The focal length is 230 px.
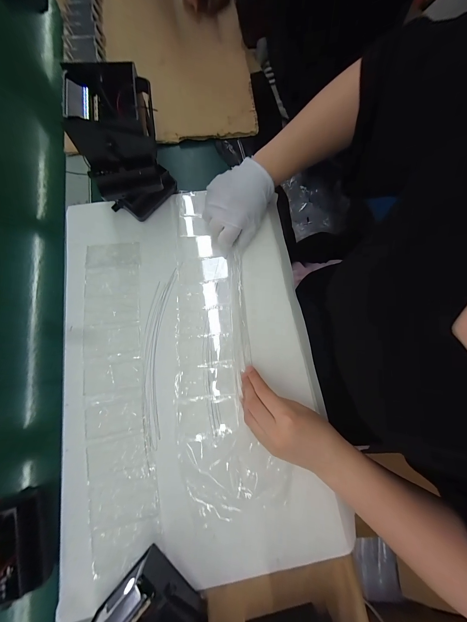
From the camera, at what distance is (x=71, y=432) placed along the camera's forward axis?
0.313 meters

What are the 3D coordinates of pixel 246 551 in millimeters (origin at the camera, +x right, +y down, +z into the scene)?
(16, 287, 277)

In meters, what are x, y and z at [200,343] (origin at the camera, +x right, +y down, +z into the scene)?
(-0.049, 0.049, 0.344)

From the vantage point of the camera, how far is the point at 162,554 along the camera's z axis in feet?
0.898

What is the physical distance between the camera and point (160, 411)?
31.7cm

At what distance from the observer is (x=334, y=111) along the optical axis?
317 mm

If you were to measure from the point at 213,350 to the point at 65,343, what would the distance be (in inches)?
8.55

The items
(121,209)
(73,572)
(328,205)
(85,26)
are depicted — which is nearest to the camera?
(73,572)

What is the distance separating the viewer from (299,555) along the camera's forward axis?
0.916ft

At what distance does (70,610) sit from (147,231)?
48.9 centimetres

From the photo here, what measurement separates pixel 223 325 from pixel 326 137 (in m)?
0.313

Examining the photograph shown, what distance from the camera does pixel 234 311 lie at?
0.350 meters

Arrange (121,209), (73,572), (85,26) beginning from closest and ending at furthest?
1. (73,572)
2. (121,209)
3. (85,26)

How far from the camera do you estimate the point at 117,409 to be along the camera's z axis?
1.045 ft

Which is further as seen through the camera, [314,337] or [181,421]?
[314,337]

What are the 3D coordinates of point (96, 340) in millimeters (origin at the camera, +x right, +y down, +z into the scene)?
(-201, 44, 342)

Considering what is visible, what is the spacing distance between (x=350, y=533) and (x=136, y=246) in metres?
0.502

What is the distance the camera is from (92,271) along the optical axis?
14.37 inches

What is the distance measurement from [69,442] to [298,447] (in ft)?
0.978

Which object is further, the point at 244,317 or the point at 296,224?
the point at 296,224

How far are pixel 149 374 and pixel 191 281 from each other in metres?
0.151

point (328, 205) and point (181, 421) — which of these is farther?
point (328, 205)

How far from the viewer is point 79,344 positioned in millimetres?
339
